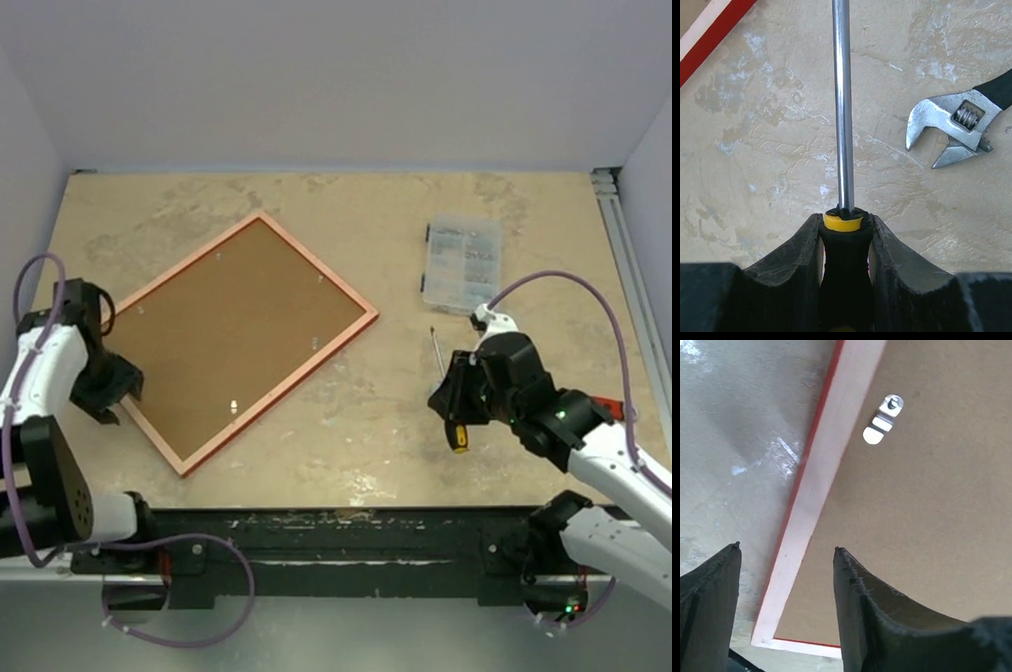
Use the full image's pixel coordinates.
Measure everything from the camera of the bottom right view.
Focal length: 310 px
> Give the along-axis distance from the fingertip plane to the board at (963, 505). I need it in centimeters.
3.8 cm forward.
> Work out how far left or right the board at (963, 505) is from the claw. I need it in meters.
Roughly 0.102 m to the right for the board at (963, 505).
